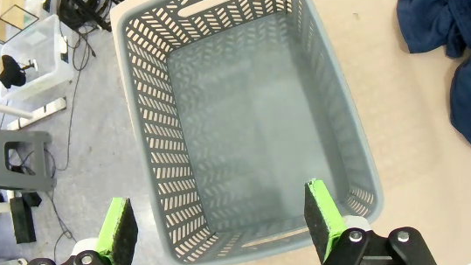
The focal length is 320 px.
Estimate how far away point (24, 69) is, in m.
1.694
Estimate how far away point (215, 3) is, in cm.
43.9
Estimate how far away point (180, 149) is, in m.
0.424
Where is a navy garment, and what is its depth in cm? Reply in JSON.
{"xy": [451, 6], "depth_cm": 34.8}
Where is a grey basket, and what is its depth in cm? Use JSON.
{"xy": [244, 112], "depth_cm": 43.2}
